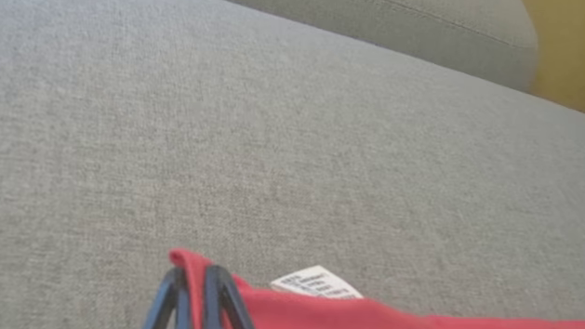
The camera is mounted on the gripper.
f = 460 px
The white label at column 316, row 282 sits 146 mm from the camera.
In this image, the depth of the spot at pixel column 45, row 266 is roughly 110 mm.
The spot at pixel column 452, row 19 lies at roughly 520 mm from the camera.
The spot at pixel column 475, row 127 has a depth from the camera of 277 mm.
